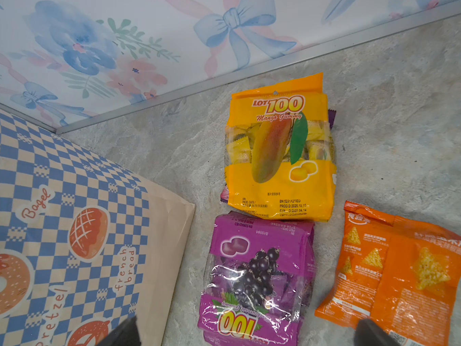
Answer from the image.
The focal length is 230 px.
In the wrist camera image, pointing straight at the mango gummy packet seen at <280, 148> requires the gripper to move up.
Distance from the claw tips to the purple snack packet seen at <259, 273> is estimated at 8 inches.
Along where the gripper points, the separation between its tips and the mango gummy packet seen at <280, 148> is 9 inches.
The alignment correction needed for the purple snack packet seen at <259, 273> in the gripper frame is 1 inch to the right and 5 inches down.
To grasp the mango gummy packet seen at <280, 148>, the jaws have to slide right.
